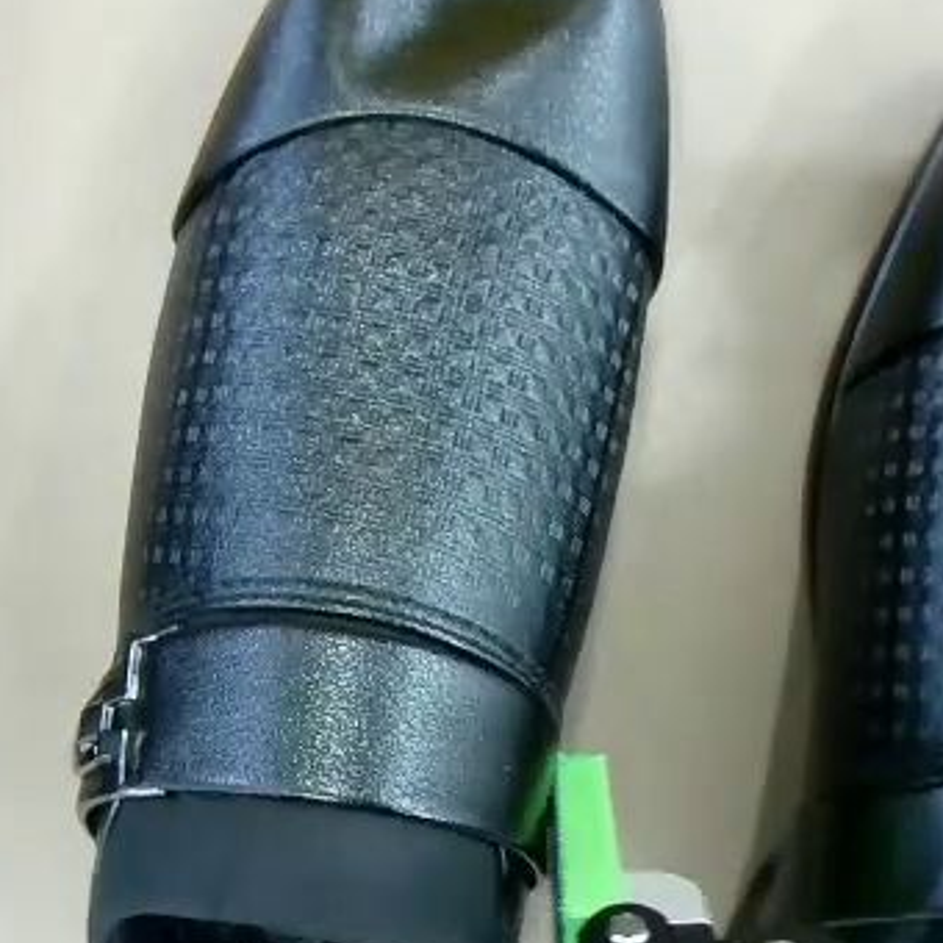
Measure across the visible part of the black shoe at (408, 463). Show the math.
Actual size: about 7.6 cm
Opposite edges: (144, 413), (612, 503)
Size in the image = sqrt((612 - 144)^2 + (503 - 413)^2) = 477 px
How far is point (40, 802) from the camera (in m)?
0.223
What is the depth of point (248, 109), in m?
0.153
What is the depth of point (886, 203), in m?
0.188
